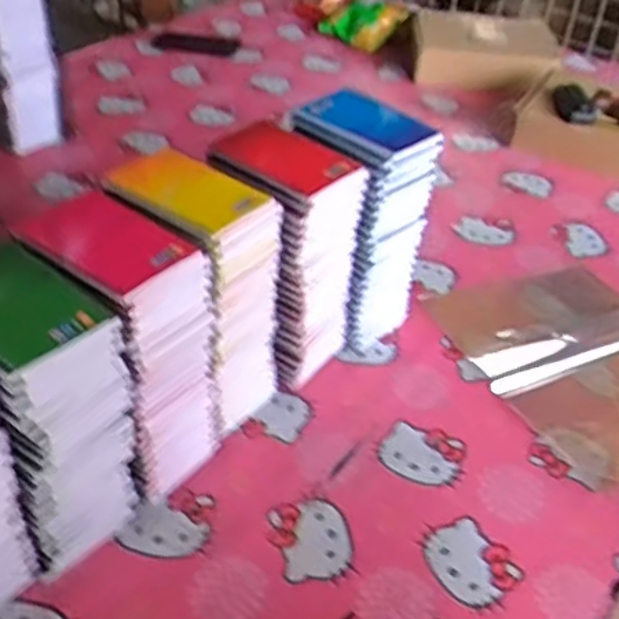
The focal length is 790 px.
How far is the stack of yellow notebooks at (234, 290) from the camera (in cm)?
74.9
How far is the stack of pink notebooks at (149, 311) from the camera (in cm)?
69.3
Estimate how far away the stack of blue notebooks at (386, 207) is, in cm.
87.7
